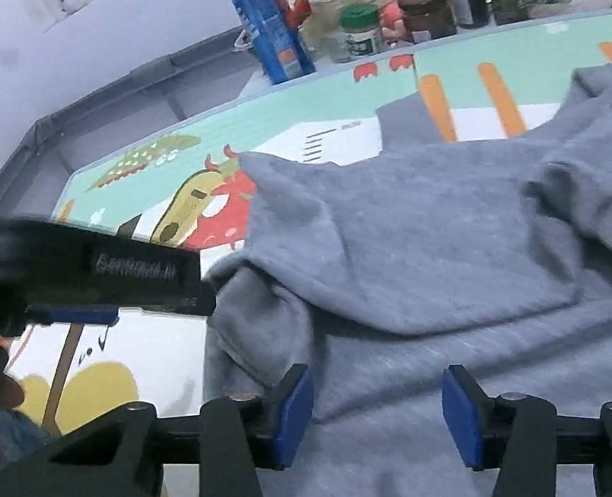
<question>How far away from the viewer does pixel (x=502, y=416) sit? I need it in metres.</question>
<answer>0.089 metres</answer>
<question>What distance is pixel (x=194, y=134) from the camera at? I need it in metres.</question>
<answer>0.665 metres</answer>
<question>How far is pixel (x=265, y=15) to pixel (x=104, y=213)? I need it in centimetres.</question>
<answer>34.9 centimetres</answer>
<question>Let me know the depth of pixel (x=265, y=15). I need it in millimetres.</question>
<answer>633 millimetres</answer>
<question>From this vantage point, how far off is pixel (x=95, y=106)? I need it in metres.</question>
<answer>1.511 metres</answer>
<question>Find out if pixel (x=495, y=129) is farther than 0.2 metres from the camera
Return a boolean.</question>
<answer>true</answer>
